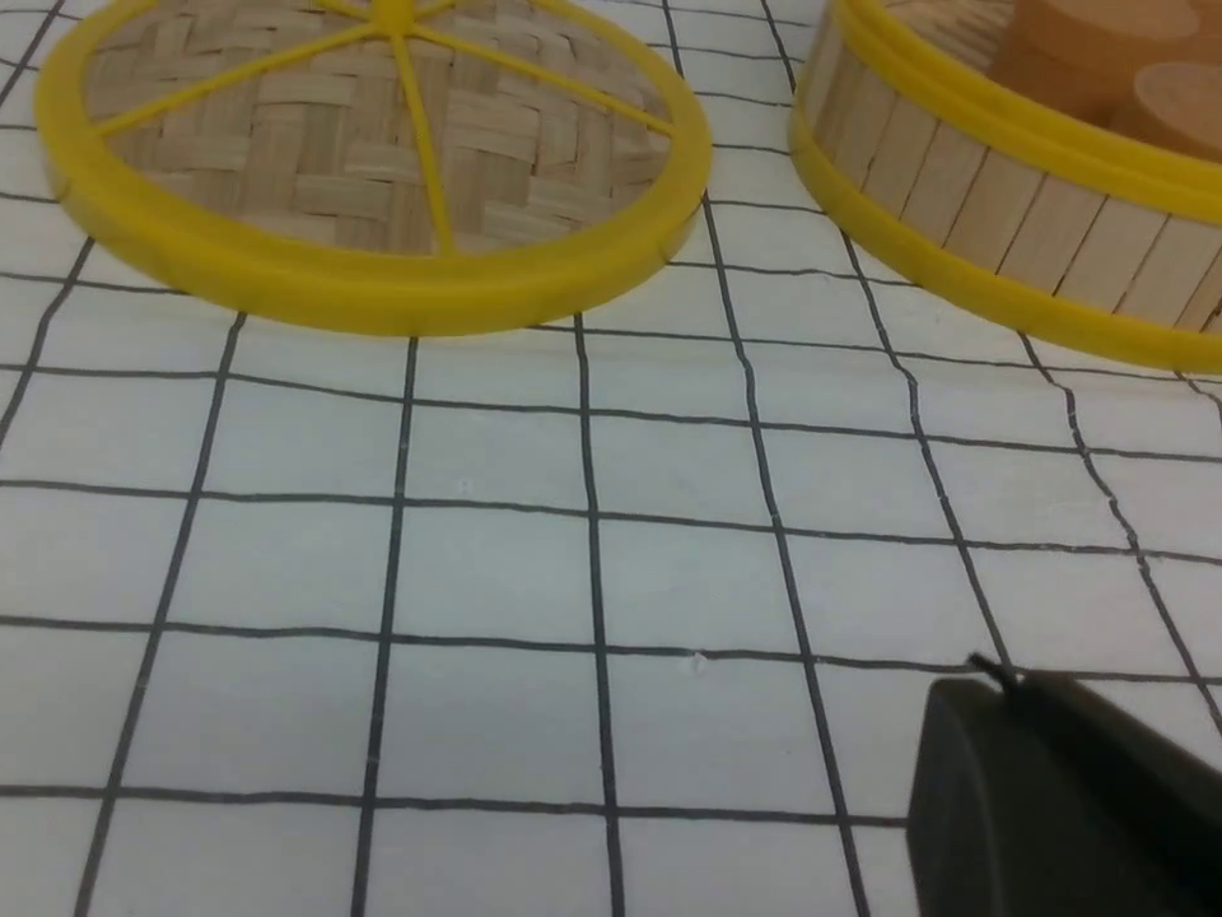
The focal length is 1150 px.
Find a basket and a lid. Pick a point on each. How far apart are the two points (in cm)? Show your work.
Basket: at (1057, 242), depth ≈ 36.0 cm
Lid: at (369, 166), depth ≈ 35.5 cm
Gap across the image ≈ 21.5 cm
Depth gap = 36.0 - 35.5 = 0.5 cm
Straight-line distance = sqrt(gap across the image^2 + depth gap^2) = sqrt(21.5^2 + 0.5^2) = 21.5 cm
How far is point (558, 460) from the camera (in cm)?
31.2
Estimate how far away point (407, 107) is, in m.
0.37
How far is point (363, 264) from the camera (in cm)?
33.2
